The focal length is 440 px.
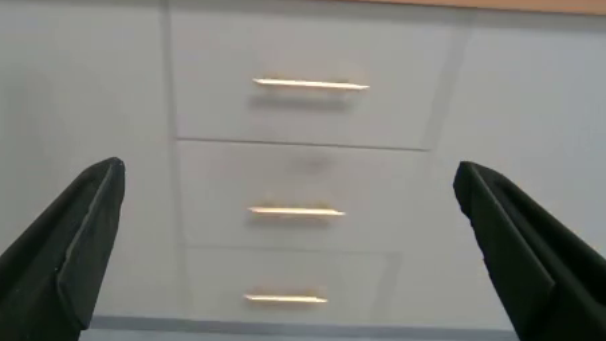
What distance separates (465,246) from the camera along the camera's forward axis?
88.6 cm

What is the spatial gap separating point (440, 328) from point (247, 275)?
0.512m

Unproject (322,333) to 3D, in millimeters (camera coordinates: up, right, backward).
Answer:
(-381, 44, -1022)

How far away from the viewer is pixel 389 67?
655 mm

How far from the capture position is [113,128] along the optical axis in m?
0.647

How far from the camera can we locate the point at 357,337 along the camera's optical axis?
3.379ft

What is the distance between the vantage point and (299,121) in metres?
0.685

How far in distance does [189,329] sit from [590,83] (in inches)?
35.31

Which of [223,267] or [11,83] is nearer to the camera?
[11,83]

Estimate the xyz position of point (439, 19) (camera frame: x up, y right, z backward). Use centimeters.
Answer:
(20.4, 18.3, -62.1)

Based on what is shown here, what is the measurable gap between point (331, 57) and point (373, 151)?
7.06 inches

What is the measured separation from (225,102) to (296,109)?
0.353 feet

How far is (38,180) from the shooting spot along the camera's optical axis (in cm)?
69.0

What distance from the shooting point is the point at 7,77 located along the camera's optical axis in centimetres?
58.9

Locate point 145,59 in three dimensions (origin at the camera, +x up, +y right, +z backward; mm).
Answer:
(154, -219, -597)

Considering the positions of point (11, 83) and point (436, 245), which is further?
point (436, 245)

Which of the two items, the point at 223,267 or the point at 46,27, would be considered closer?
the point at 46,27

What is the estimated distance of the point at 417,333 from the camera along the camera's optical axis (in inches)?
41.82

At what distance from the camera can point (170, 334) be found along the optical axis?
38.01 inches

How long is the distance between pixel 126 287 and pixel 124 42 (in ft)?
1.696

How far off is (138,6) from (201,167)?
0.854 feet
